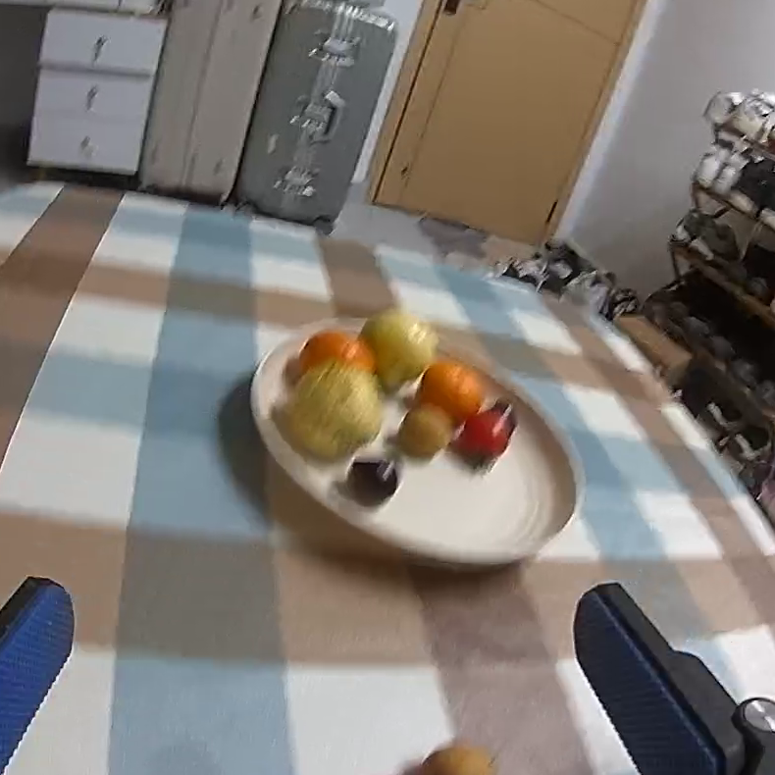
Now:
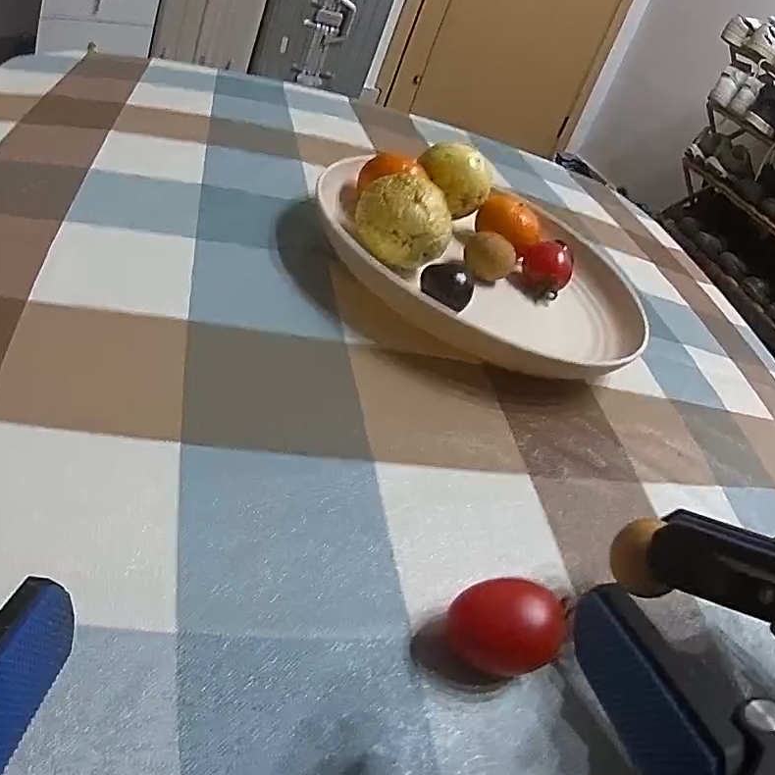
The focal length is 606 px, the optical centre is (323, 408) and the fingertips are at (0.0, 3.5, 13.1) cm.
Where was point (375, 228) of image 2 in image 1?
[308, 420]
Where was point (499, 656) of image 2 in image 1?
out of view
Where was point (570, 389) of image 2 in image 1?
[491, 572]
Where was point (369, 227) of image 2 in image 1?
[302, 419]
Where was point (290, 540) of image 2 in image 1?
[204, 744]
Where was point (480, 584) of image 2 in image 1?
out of view
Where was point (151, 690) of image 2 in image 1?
out of view
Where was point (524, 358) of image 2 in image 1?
[436, 557]
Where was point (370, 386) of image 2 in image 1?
[290, 589]
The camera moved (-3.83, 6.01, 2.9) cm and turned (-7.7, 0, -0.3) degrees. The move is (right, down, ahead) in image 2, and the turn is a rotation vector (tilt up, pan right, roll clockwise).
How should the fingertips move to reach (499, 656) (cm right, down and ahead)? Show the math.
Same point in image 1: out of view, so can't triangulate
Depth ≈ 16.9 cm
Right of the camera ≈ 5.4 cm
Down from the camera ≈ 7.6 cm
From the fingertips = (right, down, depth) - fingertips = (5.4, 7.6, 16.9) - (0.0, 3.5, 13.1) = (5.4, 4.1, 3.8) cm
If I closed now, would that point be between the fingertips? no
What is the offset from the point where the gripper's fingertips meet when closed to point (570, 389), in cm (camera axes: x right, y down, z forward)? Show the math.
Same point in image 1: (491, 572)
Lens distortion: too large to triangulate
Depth ≈ 32.2 cm
Right of the camera ≈ 14.0 cm
Down from the camera ≈ -1.1 cm
From the fingertips = (right, down, depth) - fingertips = (14.0, -1.1, 32.2) - (0.0, 3.5, 13.1) = (14.0, -4.6, 19.1) cm
If I closed now, would that point be between the fingertips? no
